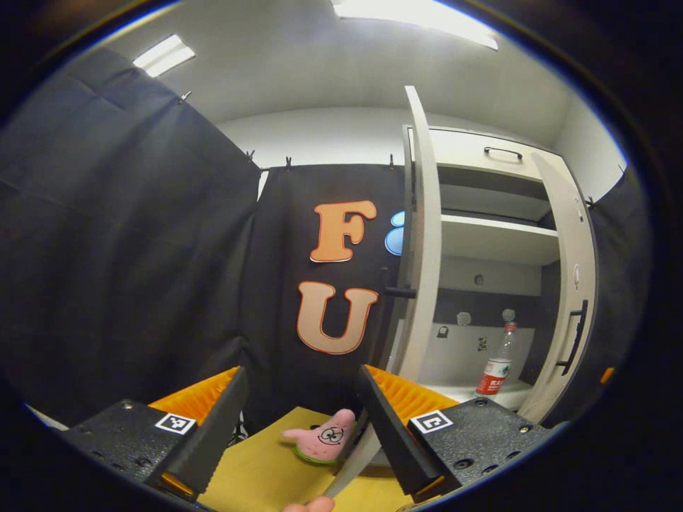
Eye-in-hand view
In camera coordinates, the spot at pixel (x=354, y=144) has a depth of 1.233 m.
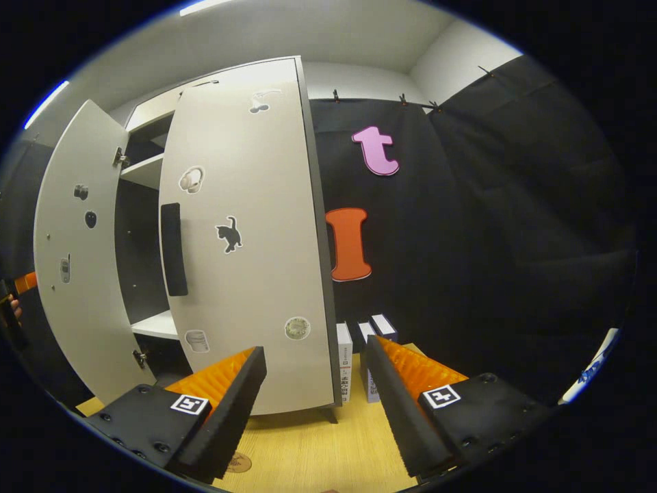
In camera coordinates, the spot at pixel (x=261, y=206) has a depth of 0.345 m.
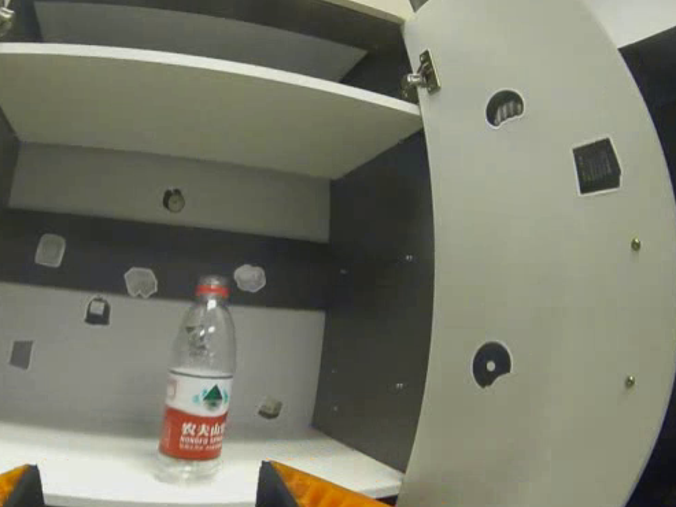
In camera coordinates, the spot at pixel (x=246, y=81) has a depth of 0.400 m.
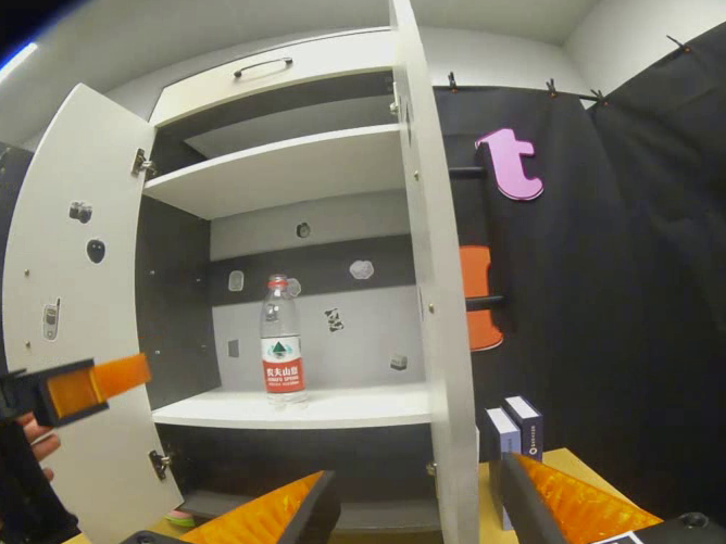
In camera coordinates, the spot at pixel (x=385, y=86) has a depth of 0.566 m.
